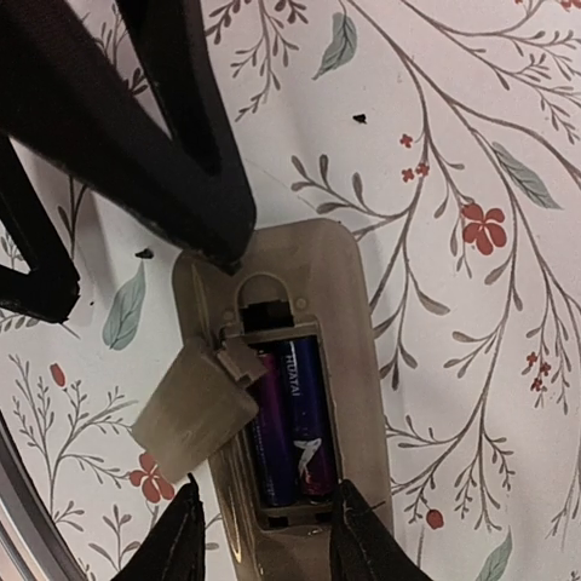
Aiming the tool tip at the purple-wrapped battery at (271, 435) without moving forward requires 0.1 inches to the right and 0.5 inches up.
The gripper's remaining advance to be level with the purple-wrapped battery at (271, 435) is 0.4 inches.
